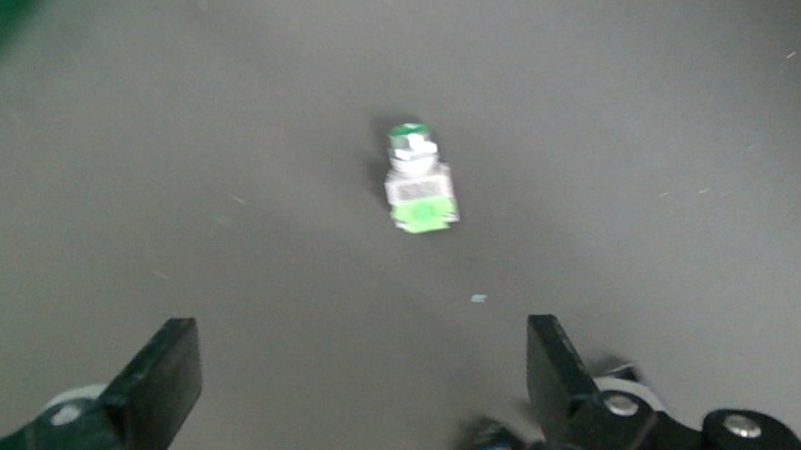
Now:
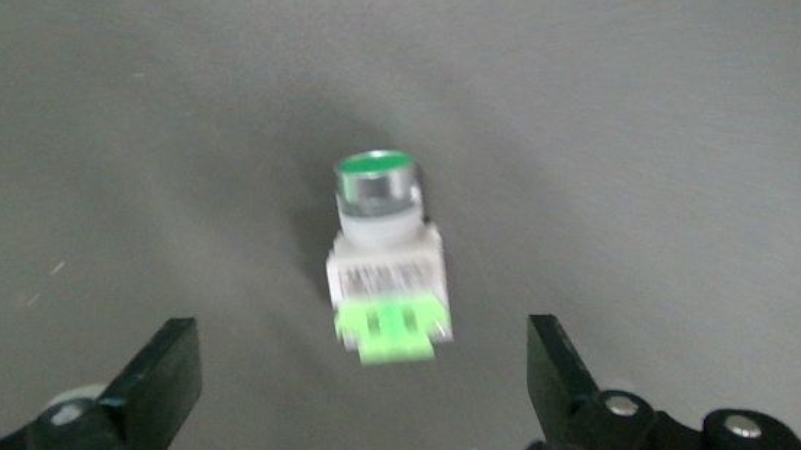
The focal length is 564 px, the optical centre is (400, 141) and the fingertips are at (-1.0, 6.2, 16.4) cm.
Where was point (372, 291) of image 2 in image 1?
[411, 198]
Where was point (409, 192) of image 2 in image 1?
[430, 146]
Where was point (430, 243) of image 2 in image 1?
[442, 171]
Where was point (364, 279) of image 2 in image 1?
[406, 191]
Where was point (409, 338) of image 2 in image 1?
[433, 221]
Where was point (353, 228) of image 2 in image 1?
[398, 165]
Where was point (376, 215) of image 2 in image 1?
[411, 159]
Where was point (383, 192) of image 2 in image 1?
[415, 146]
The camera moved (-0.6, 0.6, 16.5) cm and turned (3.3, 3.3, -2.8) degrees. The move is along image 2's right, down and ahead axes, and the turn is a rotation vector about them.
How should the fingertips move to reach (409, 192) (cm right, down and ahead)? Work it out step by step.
In image 1: (430, 146)
Lens distortion: small, but the parallax is too slight for a reliable depth
Depth: about 17.9 cm
Right of the camera = (x - centre x) * depth / focal length = (409 - 400) * 17.9 / 564 = 0.3 cm
Down from the camera = (y - centre y) * depth / focal length = (192 - 141) * 17.9 / 564 = 1.6 cm
From the fingertips = (right, down, depth) - fingertips = (0.3, 1.6, 17.9) - (-1.0, 6.2, 16.4) = (1.3, -4.6, 1.5) cm
Would the fingertips close on that exact spot? no
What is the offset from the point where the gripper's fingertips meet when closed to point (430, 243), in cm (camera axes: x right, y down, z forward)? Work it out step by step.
In image 1: (442, 171)
Lens distortion: small
With the camera's turn undone = (442, 171) rotated by (-3.3, -3.3, 2.8) degrees = (407, 205)
Disparity in y = 205 - 243 = -38 px
Pixels from centre = 205 - 141 = 64 px
Depth = (focal length * move down - pixels from centre * move ahead) / disparity = (564 * 0.6 - 64 * 16.5) / (-38) = (338.4 - 1056) / (-38) = -717.6 / (-38) = 18.9 cm
Right of the camera = (x - centre x) * depth / focal length = (430 - 400) * 18.9 / 564 = 1.0 cm
Down from the camera = (y - centre y) * depth / focal length = (243 - 141) * 18.9 / 564 = 3.4 cm
From the fingertips = (right, down, depth) - fingertips = (1.0, 3.4, 18.9) - (-1.0, 6.2, 16.4) = (2.0, -2.8, 2.5) cm
Would the fingertips close on that exact spot? no
